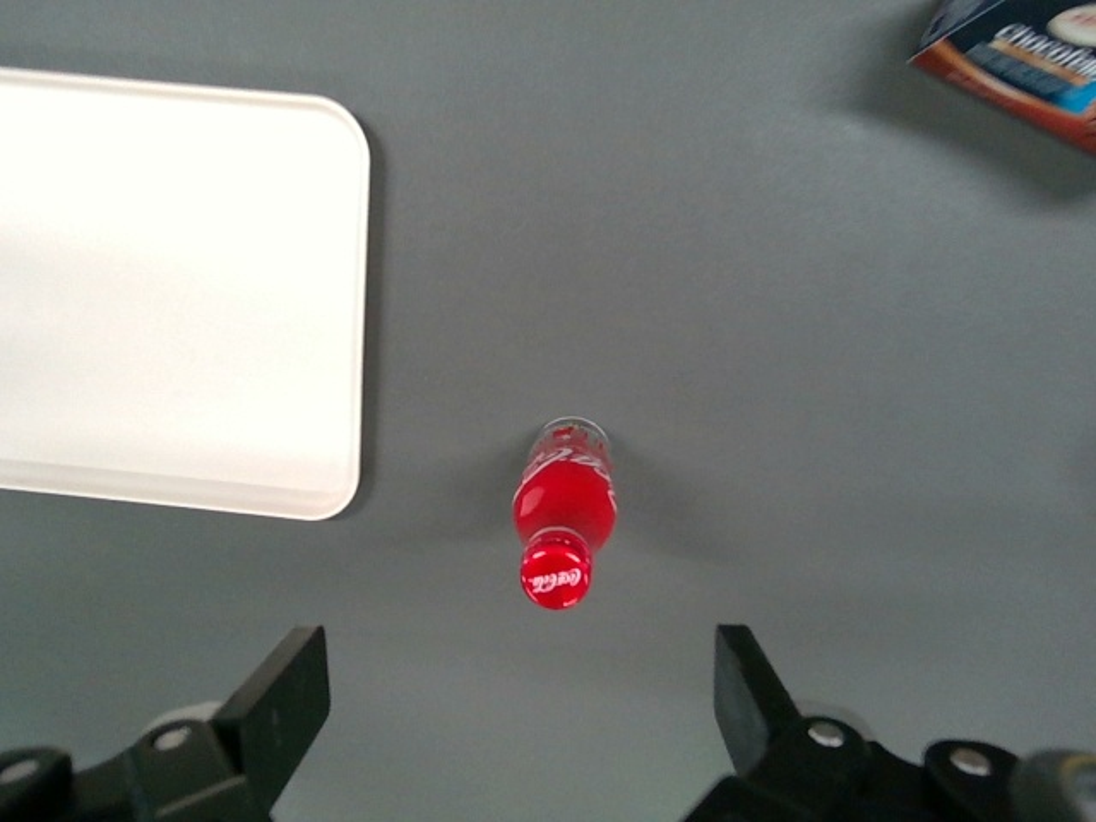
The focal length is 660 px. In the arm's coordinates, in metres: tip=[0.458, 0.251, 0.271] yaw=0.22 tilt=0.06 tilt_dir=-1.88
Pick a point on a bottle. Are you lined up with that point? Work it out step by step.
Bottle: at (565, 504)
Spot straight below the gripper: (552, 440)
Gap right in the image ≈ 0.009 m
Gap up in the image ≈ -0.016 m
Image right, in the arm's axes = (cos(yaw), sin(yaw)) = (cos(0.22), sin(0.22)) = (0.976, 0.218)
Image up, in the arm's axes = (-sin(yaw), cos(yaw)) = (-0.218, 0.976)
Move = gap right * image right + gap up * image up = 0.009 * (0.976, 0.218) + (-0.016) * (-0.218, 0.976) = (0.012, -0.014) m
New position = tip + move = (0.458, 0.251) + (0.012, -0.014) = (0.470, 0.237) m
Distance to move = sqrt(0.012^2 + (-0.014)^2) = 0.018 m
Lined up (within 0.02 m)? 0.018 < 0.02, so yes
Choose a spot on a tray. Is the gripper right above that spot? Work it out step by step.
Tray: at (184, 221)
Spot straight below the gripper: (552, 440)
Gap right in the image ≈ -0.236 m
Gap up in the image ≈ 0.128 m
Image right, in the arm's axes = (cos(yaw), sin(yaw)) = (cos(0.22), sin(0.22)) = (0.976, 0.218)
Image up, in the arm's axes = (-sin(yaw), cos(yaw)) = (-0.218, 0.976)
Move = gap right * image right + gap up * image up = -0.236 * (0.976, 0.218) + 0.128 * (-0.218, 0.976) = (-0.258, 0.073) m
New position = tip + move = (0.458, 0.251) + (-0.258, 0.073) = (0.200, 0.324) m
Distance to move = sqrt((-0.258)^2 + 0.073^2) = 0.268 m
Lined up (within 0.02 m)? 0.268 >= 0.02, so no
